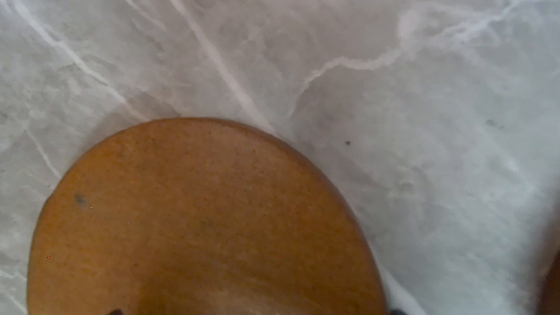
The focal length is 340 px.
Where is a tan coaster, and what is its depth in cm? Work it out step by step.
Pixel: (195, 229)
Edges: (27, 282), (379, 282)
Span in pixels = 379 − 27 = 352 px
Real span ≈ 10.4 cm
Depth = focal length × real span ÷ span in pixels = 340 × 10.4 ÷ 352 = 10.0 cm
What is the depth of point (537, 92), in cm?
8.5
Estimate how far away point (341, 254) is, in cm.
8.8
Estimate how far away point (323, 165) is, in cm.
9.7
